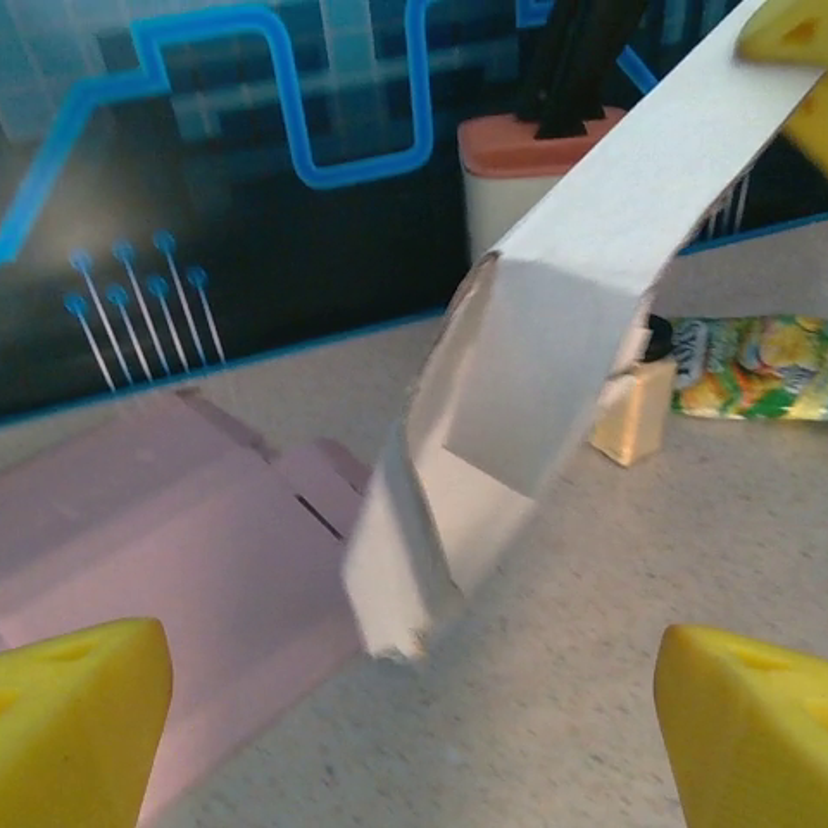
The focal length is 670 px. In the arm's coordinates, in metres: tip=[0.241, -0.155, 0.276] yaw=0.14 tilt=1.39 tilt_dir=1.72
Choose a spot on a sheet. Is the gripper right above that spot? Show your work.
Sheet: at (609, 226)
Where the gripper would land: below the image
Offset right in the image ≈ 0.034 m
Offset up in the image ≈ 0.049 m
Image right, in the arm's axes = (cos(yaw), sin(yaw)) = (cos(0.14), sin(0.14)) = (0.990, 0.140)
Image up, in the arm's axes = (-sin(yaw), cos(yaw)) = (-0.140, 0.990)
Move = offset right × image right + offset up × image up = 0.034 × (0.990, 0.140) + 0.049 × (-0.140, 0.990) = (0.027, 0.053) m
Target = tip + move = (0.241, -0.155) + (0.027, 0.053) = (0.268, -0.102) m
Length of the move = √(0.027² + 0.053²) = 0.059 m
Lined up (within 0.02 m)? 0.059 ≥ 0.02, so no
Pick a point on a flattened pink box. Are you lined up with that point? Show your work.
Flattened pink box: at (145, 537)
Where the gripper would land: below the image
Offset right in the image ≈ -0.195 m
Offset up in the image ≈ 0.250 m
Image right, in the arm's axes = (cos(yaw), sin(yaw)) = (cos(0.14), sin(0.14)) = (0.990, 0.140)
Image up, in the arm's axes = (-sin(yaw), cos(yaw)) = (-0.140, 0.990)
Move = offset right × image right + offset up × image up = -0.195 × (0.990, 0.140) + 0.250 × (-0.140, 0.990) = (-0.228, 0.220) m
Target = tip + move = (0.241, -0.155) + (-0.228, 0.220) = (0.013, 0.065) m
Length of the move = √((-0.228)² + 0.220²) = 0.317 m
Lined up (within 0.02 m)? 0.317 ≥ 0.02, so no
